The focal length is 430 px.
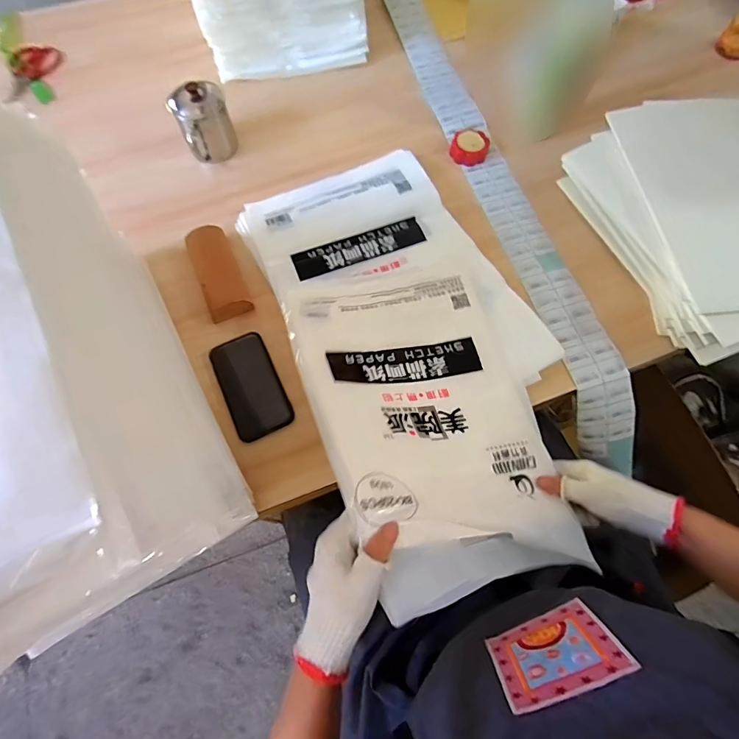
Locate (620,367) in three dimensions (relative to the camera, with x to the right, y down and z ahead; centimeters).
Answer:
(34.9, -0.3, 59.1)

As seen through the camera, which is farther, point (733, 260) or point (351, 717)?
point (733, 260)

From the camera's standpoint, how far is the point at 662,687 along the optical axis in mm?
235

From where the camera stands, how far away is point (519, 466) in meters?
0.50

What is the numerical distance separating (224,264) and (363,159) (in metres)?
0.33

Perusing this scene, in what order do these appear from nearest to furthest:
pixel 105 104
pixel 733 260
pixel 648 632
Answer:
pixel 648 632, pixel 733 260, pixel 105 104

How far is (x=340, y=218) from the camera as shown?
0.66 metres

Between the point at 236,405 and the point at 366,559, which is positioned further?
the point at 236,405

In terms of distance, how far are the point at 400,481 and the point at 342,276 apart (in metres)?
0.33

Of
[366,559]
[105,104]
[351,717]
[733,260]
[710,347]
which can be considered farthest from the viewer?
[105,104]

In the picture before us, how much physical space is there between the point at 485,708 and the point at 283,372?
0.44 m

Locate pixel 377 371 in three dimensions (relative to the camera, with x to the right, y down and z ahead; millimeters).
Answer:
(10, 2, 541)

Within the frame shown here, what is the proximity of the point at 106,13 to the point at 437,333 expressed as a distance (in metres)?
0.99

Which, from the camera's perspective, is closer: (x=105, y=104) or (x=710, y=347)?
(x=710, y=347)

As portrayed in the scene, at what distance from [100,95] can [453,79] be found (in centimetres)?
69.5

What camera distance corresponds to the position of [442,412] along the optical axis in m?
0.53

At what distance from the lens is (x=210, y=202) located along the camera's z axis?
2.416 feet

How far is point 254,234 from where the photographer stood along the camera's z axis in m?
0.65

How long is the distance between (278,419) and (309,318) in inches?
5.58

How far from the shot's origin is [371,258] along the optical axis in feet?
2.11

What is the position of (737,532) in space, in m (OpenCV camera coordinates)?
(0.349, 0.155, 0.404)

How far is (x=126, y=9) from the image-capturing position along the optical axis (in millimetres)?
894

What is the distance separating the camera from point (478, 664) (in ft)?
1.00
